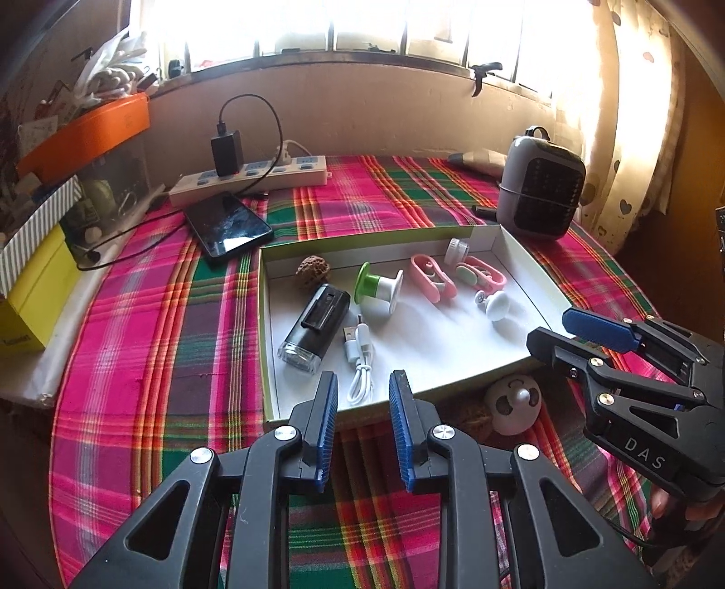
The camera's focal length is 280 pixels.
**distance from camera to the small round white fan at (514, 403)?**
15.0 centimeters.

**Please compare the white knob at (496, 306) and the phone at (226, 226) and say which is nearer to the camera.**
The white knob.

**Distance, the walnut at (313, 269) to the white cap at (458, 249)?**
13.2 centimeters.

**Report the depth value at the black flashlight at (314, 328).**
17.7 centimeters.

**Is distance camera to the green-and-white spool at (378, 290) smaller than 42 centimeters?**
Yes.

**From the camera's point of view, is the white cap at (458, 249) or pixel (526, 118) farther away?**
Pixel (526, 118).

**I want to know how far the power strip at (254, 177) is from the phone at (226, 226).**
11.6 centimeters.

